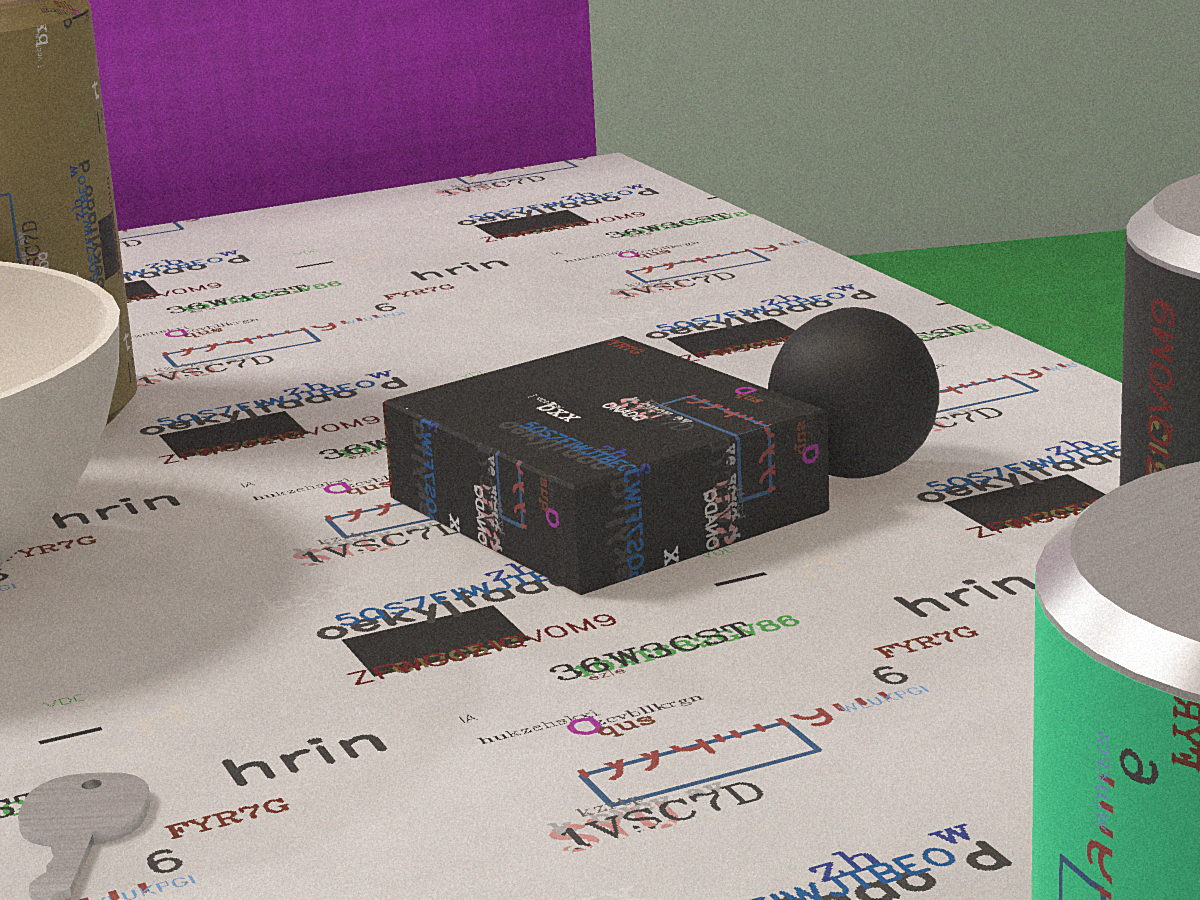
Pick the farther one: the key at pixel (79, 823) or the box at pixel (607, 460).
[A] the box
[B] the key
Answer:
[A] the box
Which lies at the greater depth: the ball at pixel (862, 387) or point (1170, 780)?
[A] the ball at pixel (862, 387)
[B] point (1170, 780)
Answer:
[A] the ball at pixel (862, 387)
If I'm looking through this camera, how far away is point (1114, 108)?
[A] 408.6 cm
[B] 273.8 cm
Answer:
[A] 408.6 cm
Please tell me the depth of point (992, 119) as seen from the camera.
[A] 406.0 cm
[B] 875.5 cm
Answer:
[A] 406.0 cm
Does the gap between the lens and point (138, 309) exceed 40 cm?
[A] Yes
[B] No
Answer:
[A] Yes
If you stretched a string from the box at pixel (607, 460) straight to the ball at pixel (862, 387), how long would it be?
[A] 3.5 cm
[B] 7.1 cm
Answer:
[B] 7.1 cm
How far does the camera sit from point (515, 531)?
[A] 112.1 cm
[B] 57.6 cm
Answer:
[B] 57.6 cm
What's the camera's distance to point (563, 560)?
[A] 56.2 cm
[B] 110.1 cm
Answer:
[A] 56.2 cm
